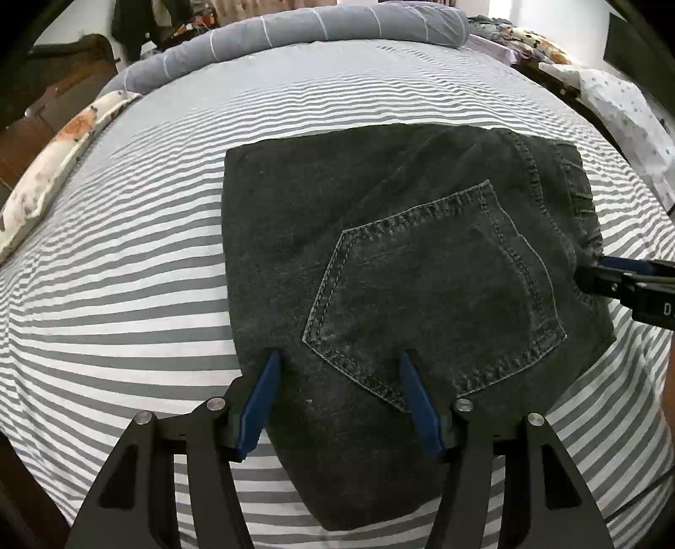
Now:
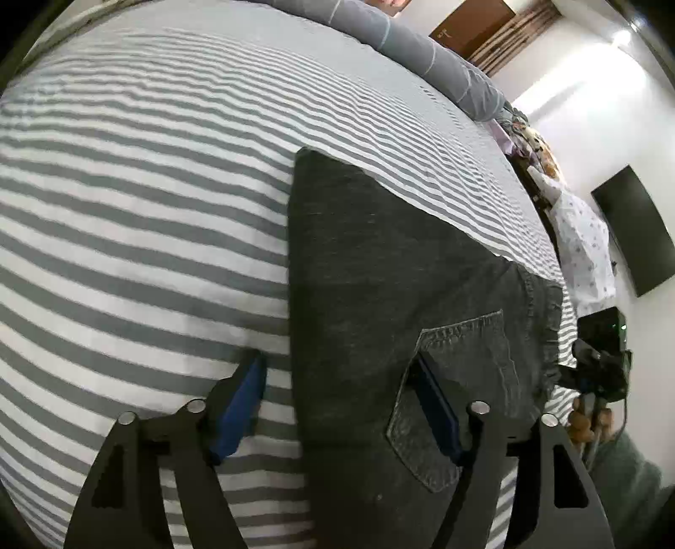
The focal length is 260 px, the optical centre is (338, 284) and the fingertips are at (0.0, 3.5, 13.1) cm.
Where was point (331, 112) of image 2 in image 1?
[271, 117]
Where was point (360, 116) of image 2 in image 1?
[300, 105]
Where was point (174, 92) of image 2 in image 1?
[153, 174]
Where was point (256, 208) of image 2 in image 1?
[210, 213]
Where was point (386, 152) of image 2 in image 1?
[329, 117]
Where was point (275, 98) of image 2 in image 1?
[221, 136]
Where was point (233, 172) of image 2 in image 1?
[195, 199]
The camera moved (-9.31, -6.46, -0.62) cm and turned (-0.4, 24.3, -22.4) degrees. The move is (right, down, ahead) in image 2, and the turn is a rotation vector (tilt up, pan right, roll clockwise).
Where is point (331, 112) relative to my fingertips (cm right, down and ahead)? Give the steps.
Match in image 1: (271, 117)
Lens distortion: large, but it mostly cancels out here
Corrected for the turn = (271, 117) rotated by (0.4, -24.3, 22.4) degrees = (223, 48)
Disparity in x = 223 - 331 = -108 px
Pixels from centre = 223 - 338 = -115 px
Depth = (focal length × move right - pixels from centre × move ahead) / disparity = (260 × (-9.31) - (-115) × (-0.62)) / (-108) = (-2420.6 - 71.3) / (-108) = -2491.9 / (-108) = 23.1 cm
Right of the camera ≈ -0.7 cm
Down from the camera ≈ -18.2 cm
From the fingertips = (right, down, depth) - fingertips = (-0.7, -18.2, 23.1) - (0.0, 3.5, 13.1) = (-0.7, -21.7, 10.0) cm
Is that point where the fingertips would close? no
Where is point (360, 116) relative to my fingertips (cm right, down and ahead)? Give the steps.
Match in image 1: (300, 105)
Lens distortion: large, but it mostly cancels out here
Corrected for the turn = (300, 105) rotated by (0.4, -24.3, 22.4) degrees = (261, 60)
Disparity in x = 261 - 360 = -99 px
Pixels from centre = 261 - 338 = -77 px
Depth = (focal length × move right - pixels from centre × move ahead) / disparity = (260 × (-9.31) - (-77) × (-0.62)) / (-99) = (-2420.6 - 47.74) / (-99) = -2468.34 / (-99) = 24.9 cm
Right of the camera ≈ 2.4 cm
Down from the camera ≈ -19.0 cm
From the fingertips = (right, down, depth) - fingertips = (2.4, -19.0, 24.9) - (0.0, 3.5, 13.1) = (2.4, -22.5, 11.8) cm
Is that point where the fingertips would close? no
